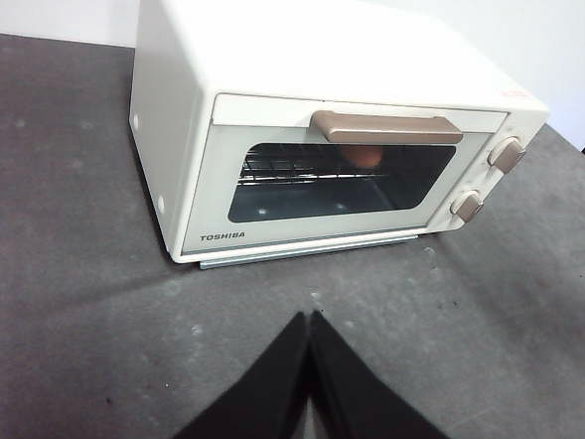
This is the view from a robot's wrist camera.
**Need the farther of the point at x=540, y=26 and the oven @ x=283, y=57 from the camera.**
The point at x=540, y=26.

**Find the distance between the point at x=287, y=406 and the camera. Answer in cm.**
8.7 cm.

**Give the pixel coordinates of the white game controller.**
No white game controller in view.

